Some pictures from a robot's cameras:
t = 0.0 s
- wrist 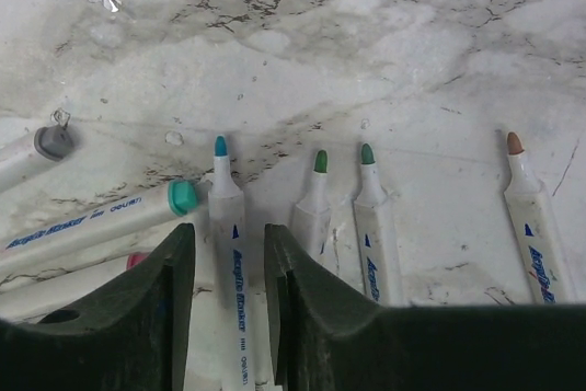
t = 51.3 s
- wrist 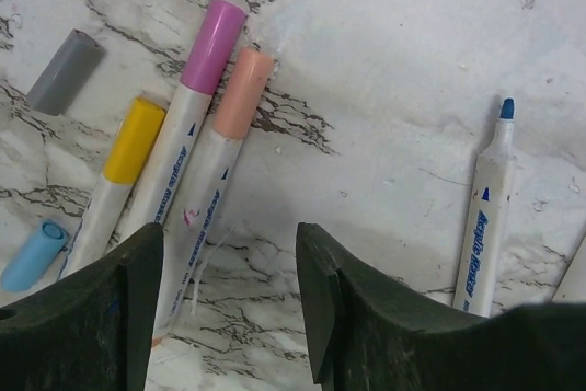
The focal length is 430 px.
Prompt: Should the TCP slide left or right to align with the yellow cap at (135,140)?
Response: left

